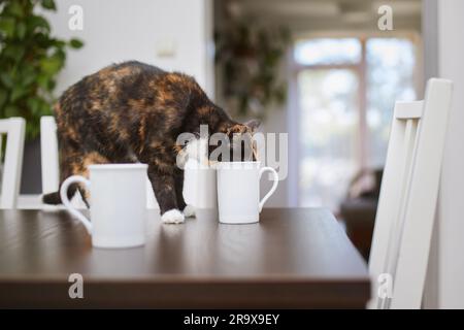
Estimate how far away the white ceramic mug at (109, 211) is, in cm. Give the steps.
Opposite edges: (61, 201), (146, 201)
True span ≈ 11.4 cm
Span in the image = 146 - 61 = 85 px
Focal length ≈ 550 px
Depth = focal length × true span / span in the image = 550 × 11.4 / 85 = 73.8 cm
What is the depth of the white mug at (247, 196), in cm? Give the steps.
Opposite edges: (216, 180), (279, 180)
True span ≈ 11.0 cm
Span in the image = 279 - 216 = 63 px
Depth = focal length × true span / span in the image = 550 × 11.0 / 63 = 96.0 cm
